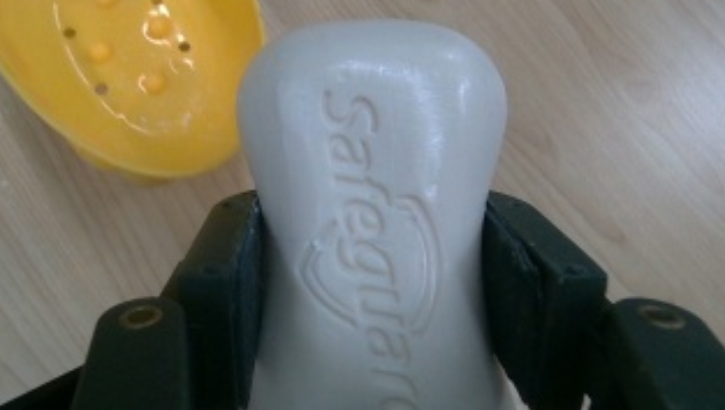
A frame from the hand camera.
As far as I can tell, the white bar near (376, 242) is 8 cm from the camera.
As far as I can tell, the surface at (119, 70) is 16 cm from the camera.
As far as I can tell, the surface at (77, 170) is 18 cm from the camera.
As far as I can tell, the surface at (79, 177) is 18 cm from the camera.
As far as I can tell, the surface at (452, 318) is 8 cm from the camera.
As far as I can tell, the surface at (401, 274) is 8 cm from the camera.
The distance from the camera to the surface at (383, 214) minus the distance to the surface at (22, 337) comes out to -8 cm.
